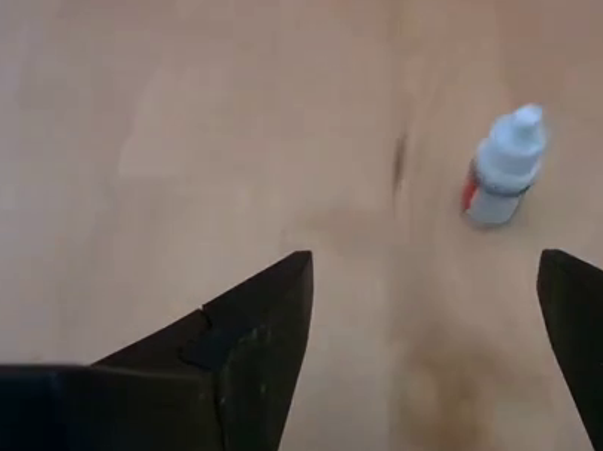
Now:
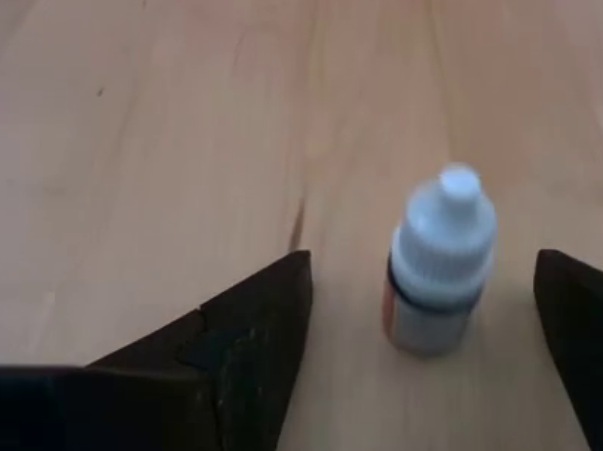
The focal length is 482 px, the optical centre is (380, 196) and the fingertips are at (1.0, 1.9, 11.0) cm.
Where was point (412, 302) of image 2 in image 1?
[485, 188]
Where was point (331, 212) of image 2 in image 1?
[425, 135]
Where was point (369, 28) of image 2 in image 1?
out of view
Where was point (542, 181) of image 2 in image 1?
[575, 116]
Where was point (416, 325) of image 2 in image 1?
[485, 204]
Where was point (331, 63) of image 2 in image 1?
[418, 18]
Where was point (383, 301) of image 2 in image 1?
[464, 191]
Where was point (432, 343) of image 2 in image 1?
[494, 217]
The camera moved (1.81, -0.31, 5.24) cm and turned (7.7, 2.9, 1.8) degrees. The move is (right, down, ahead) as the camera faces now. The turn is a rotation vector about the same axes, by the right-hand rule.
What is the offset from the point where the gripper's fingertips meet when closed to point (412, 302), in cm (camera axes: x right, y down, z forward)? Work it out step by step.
Match in image 1: (485, 188)
Lens distortion: small
Corrected for the turn = (485, 188) rotated by (-7.7, -2.9, -1.8) degrees = (461, 250)
Shift in y = 250 − 302 = -52 px
Pixels from centre = 250 − 196 = 54 px
Depth = (focal length × move down − pixels from centre × move ahead) / shift = (482 × (-0.31) − 54 × 5.24) / (-52) = (-149.42 − 282.96) / (-52) = -432.38 / (-52) = 8.3 cm
Right of the camera = (x − centre x) × depth / focal length = (412 − 380) × 8.3 / 482 = 0.6 cm
Down from the camera = (y − centre y) × depth / focal length = (302 − 196) × 8.3 / 482 = 1.8 cm
From the fingertips = (right, down, depth) − fingertips = (0.6, 1.8, 8.3) − (1.0, 1.9, 11.0) = (-0.4, -0.1, -2.7) cm
Would closing now pinch that exact spot? yes
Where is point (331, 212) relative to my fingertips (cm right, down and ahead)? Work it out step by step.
Match in image 1: (425, 135)
Lens distortion: small
Corrected for the turn = (425, 135) rotated by (-7.7, -2.9, -1.8) degrees = (399, 199)
Shift in x = 399 − 331 = 68 px
Pixels from centre = 399 − 380 = 19 px
Depth = (focal length × move right − pixels from centre × move ahead) / shift = (482 × 1.81 − 19 × 5.24) / 68 = (872.42 − 99.56) / 68 = 772.86 / 68 = 11.4 cm
Right of the camera = (x − centre x) × depth / focal length = (331 − 380) × 11.4 / 482 = -1.2 cm
Down from the camera = (y − centre y) × depth / focal length = (212 − 196) × 11.4 / 482 = 0.4 cm
From the fingertips = (right, down, depth) − fingertips = (-1.2, 0.4, 11.4) − (1.0, 1.9, 11.0) = (-2.2, -1.5, 0.4) cm
Would closing now pinch that exact spot? maybe
